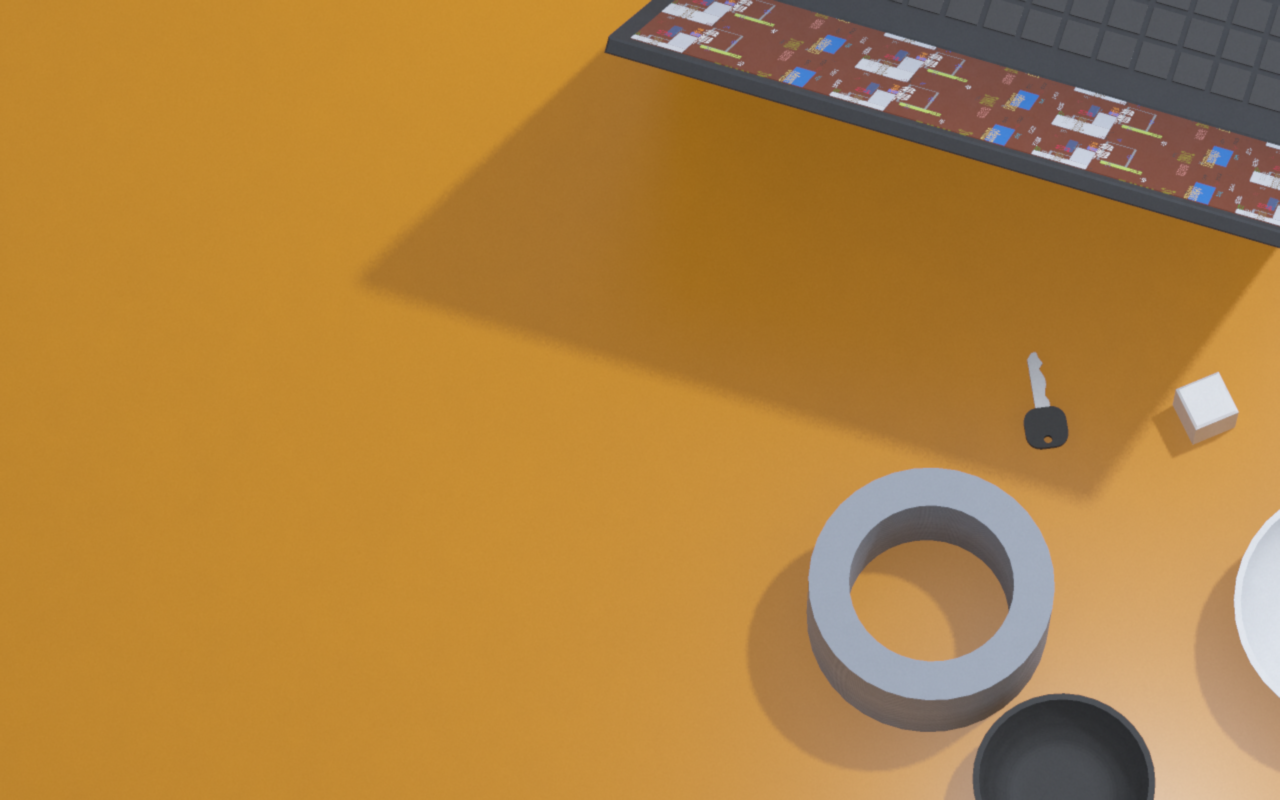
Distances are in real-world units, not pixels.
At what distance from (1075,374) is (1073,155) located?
0.521 feet

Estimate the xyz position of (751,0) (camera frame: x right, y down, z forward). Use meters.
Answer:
(0.054, -0.192, 2.816)

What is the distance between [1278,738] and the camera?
2716 millimetres

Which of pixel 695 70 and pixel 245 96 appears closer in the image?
pixel 695 70

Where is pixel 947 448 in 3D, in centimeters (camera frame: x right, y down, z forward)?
(14.5, 2.3, 276.9)

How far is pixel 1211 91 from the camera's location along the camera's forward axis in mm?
2820

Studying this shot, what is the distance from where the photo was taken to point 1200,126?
279.8cm

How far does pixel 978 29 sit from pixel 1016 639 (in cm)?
32.5

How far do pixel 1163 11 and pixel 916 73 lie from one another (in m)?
0.155

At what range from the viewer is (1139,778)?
2.693m

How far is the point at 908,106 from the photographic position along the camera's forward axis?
2.669 metres

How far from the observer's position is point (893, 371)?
2783 mm

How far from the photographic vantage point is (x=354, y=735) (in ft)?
8.924

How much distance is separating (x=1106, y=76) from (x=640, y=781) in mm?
417

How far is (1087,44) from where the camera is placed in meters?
2.829
